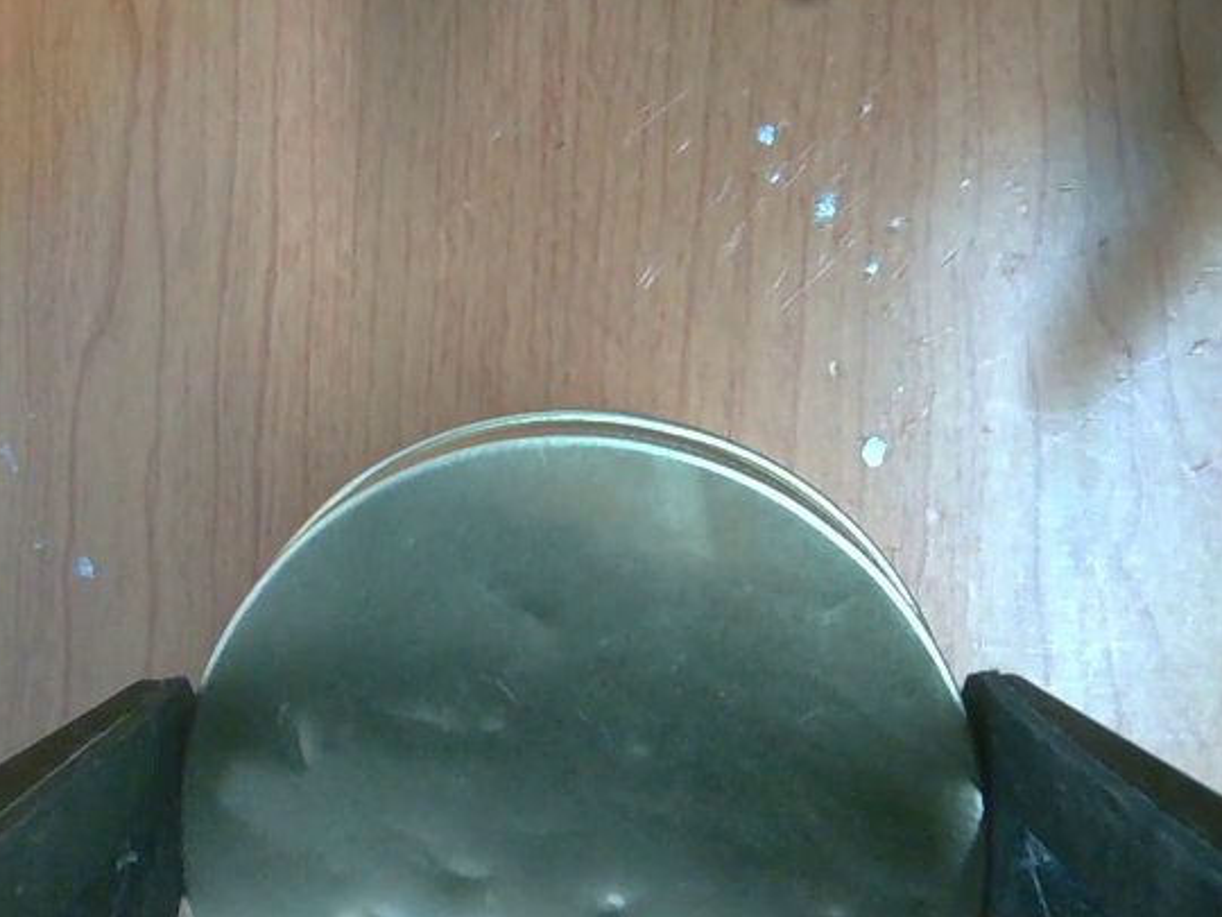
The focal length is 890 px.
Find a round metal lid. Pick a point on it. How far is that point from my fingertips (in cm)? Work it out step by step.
Where the fingertips would meet: pixel (577, 735), depth ≈ 9.5 cm
Round metal lid: pixel (575, 689), depth ≈ 8.7 cm
Forward = object depth - fingertip depth = 8.7 - 9.5 = -0.8 cm
Right of the fingertips ≈ 0.0 cm
Down from the fingertips ≈ -0.8 cm
Distance = √(forward² + right² + down²) = √((-0.8)² + 0.0² + (-0.8)²) = 1.1 cm
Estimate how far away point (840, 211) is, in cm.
14.4
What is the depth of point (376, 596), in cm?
8.8
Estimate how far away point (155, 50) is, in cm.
15.1
